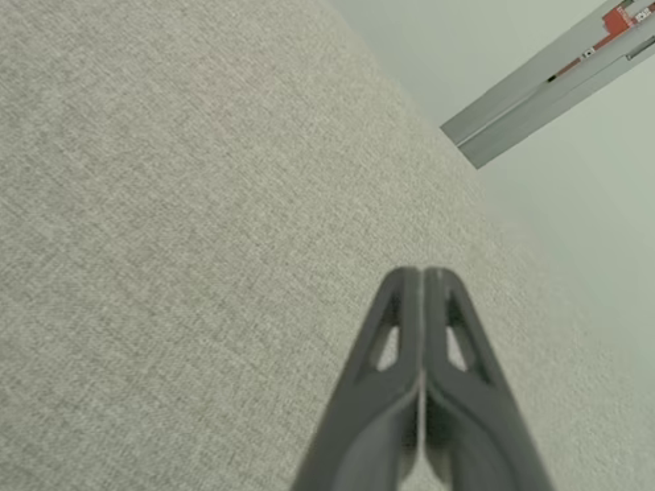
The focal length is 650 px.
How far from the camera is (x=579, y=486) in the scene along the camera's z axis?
0.309m

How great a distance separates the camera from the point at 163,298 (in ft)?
0.659

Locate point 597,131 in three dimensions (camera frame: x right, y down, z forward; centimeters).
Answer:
(31.0, -13.2, 71.1)

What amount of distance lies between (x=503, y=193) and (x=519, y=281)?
1.369 feet

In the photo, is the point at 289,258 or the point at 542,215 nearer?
the point at 289,258

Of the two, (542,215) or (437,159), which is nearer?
(437,159)

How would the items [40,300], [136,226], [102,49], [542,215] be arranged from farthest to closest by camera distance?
1. [542,215]
2. [102,49]
3. [136,226]
4. [40,300]

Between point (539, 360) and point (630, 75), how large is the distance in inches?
18.18

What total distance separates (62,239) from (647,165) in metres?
0.697

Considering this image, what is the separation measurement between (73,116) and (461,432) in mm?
181

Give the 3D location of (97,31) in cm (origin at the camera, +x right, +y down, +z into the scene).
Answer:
(-8.2, -7.7, 24.1)

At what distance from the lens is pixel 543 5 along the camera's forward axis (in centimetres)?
65.7

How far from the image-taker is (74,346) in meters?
0.176

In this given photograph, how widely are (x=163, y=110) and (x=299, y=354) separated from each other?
101mm

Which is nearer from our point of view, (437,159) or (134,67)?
(134,67)

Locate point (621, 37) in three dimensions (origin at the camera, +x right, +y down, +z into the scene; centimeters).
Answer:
(31.1, -22.1, 65.2)

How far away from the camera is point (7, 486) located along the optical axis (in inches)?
5.97

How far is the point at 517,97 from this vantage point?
0.717 metres

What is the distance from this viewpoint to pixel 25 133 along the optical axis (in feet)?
0.650

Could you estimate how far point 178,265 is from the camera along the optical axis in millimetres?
211

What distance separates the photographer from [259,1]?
339 mm

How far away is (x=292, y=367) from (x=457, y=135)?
0.594 meters

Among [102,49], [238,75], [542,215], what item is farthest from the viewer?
[542,215]
